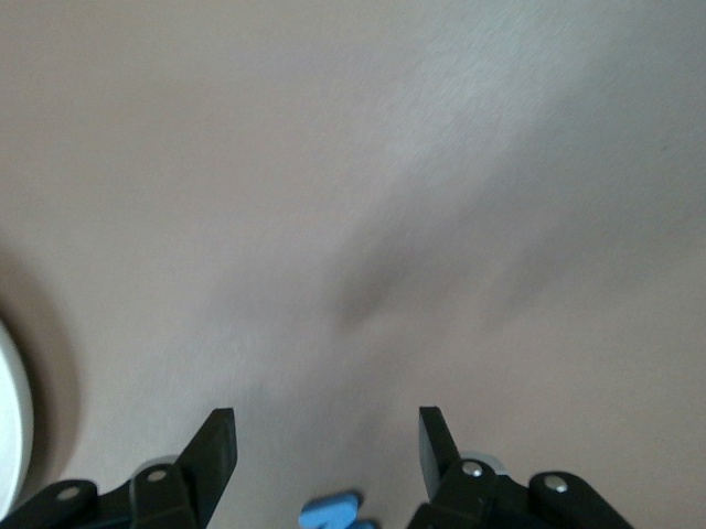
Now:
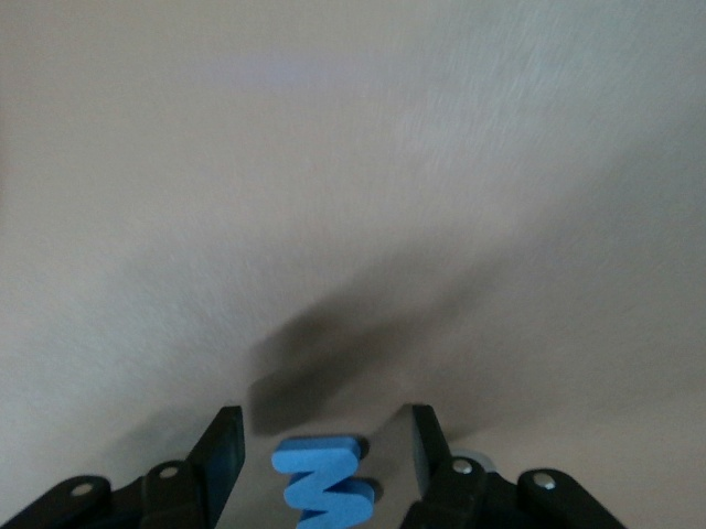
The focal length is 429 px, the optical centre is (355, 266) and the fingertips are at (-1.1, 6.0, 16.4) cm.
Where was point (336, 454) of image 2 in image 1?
[341, 508]
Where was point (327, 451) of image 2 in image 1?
[335, 506]
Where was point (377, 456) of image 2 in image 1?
[376, 502]
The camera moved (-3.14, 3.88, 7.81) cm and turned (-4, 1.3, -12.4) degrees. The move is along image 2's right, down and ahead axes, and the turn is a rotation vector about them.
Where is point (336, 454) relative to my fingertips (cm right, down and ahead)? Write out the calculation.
In image 1: (341, 508)
Lens distortion: small
Corrected for the turn = (341, 508) rotated by (4, -1.3, 12.4) degrees = (285, 461)
Parallax in x = 285 - 336 = -51 px
Pixels from centre = 285 - 355 = -70 px
Depth = (focal length * move right - pixels from centre * move ahead) / parallax = (429 * (-3.14) - (-70) * 7.81) / (-51) = (-1347.06 - (-546.7)) / (-51) = -800.36 / (-51) = 15.7 cm
Right of the camera = (x - centre x) * depth / focal length = (336 - 355) * 15.7 / 429 = -0.7 cm
Down from the camera = (y - centre y) * depth / focal length = (454 - 266) * 15.7 / 429 = 6.9 cm
Offset = (right, down, depth) - fingertips = (-0.7, 6.9, 15.7) - (-1.1, 6.0, 16.4) = (0.4, 0.9, -0.7) cm
Would closing now pinch that exact spot? yes
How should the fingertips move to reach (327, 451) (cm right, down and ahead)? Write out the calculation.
In image 1: (335, 506)
Lens distortion: small
Corrected for the turn = (335, 506) rotated by (4, -1.3, 12.4) degrees = (280, 458)
Parallax in x = 280 - 327 = -47 px
Pixels from centre = 280 - 355 = -75 px
Depth = (focal length * move right - pixels from centre * move ahead) / parallax = (429 * (-3.14) - (-75) * 7.81) / (-47) = (-1347.06 - (-585.75)) / (-47) = -761.31 / (-47) = 16.2 cm
Right of the camera = (x - centre x) * depth / focal length = (327 - 355) * 16.2 / 429 = -1.1 cm
Down from the camera = (y - centre y) * depth / focal length = (451 - 266) * 16.2 / 429 = 7.0 cm
Offset = (right, down, depth) - fingertips = (-1.1, 7.0, 16.2) - (-1.1, 6.0, 16.4) = (0.0, 1.0, -0.2) cm
Would closing now pinch that exact spot? maybe
